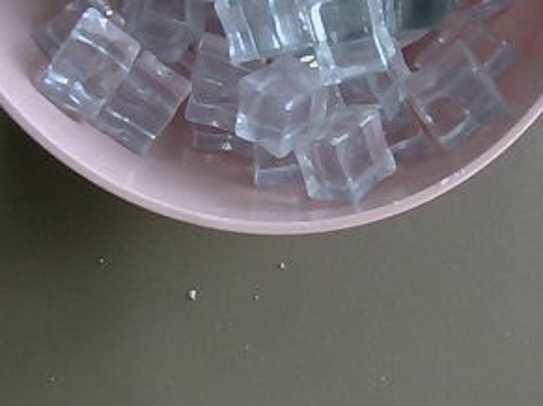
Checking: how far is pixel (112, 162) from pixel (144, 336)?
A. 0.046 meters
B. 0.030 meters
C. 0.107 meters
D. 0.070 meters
C
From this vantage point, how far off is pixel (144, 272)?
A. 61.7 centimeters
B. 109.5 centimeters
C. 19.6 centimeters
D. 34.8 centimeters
D
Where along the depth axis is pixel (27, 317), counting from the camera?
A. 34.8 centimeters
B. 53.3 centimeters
A
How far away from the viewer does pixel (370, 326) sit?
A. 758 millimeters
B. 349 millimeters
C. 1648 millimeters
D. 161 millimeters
B
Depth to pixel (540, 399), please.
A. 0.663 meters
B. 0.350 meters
B
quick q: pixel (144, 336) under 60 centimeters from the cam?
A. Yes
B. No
A
